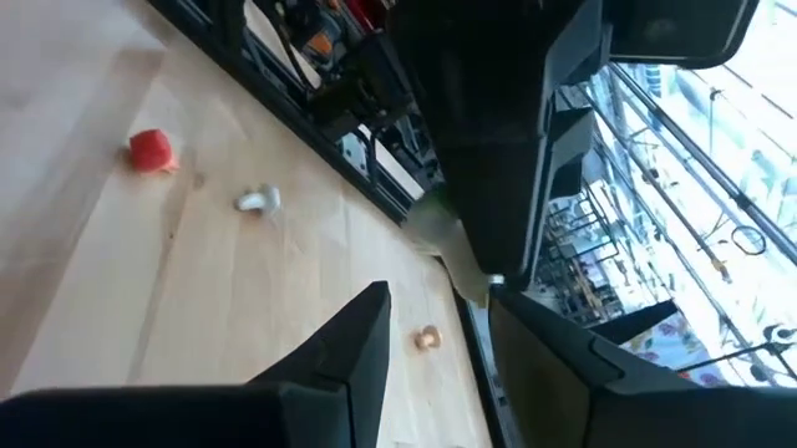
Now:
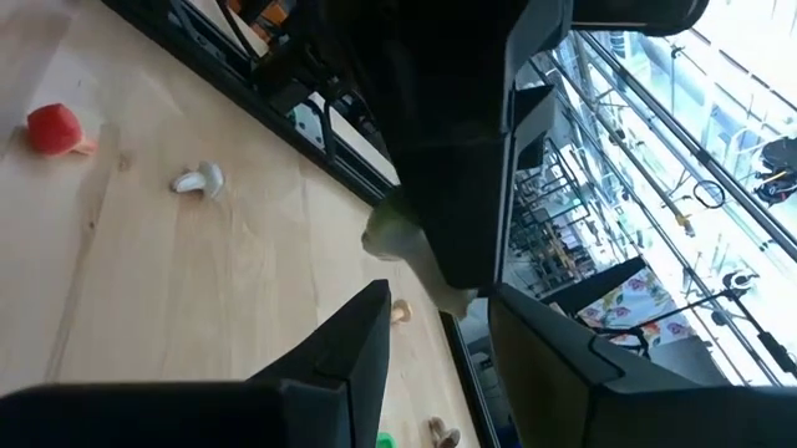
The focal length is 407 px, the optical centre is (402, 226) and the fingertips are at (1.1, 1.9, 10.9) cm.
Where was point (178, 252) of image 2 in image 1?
[238, 264]
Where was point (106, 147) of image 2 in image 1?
[185, 166]
